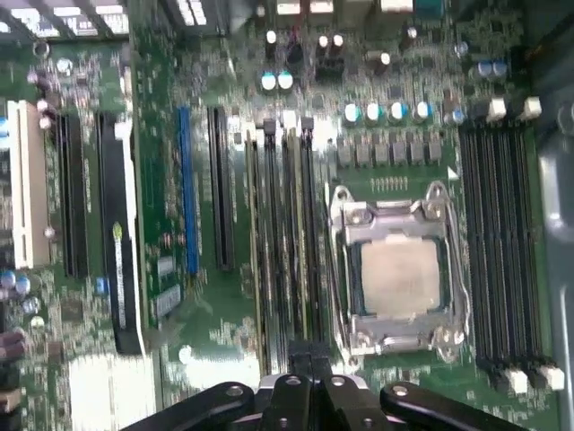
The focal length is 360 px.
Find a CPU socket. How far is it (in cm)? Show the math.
Position in the image: (399, 295)
Opposite edges: (395, 201), (402, 351)
Size in the image = √((402 − 395)² + (351 − 201)²) = 150 px
Physical size ≈ 8.4 cm
Depth = focal length × physical size / size in the image = 360 × 8.4 / 150 = 20.2 cm
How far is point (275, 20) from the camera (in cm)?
19.8
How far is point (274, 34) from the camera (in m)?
0.19
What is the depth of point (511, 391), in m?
0.19
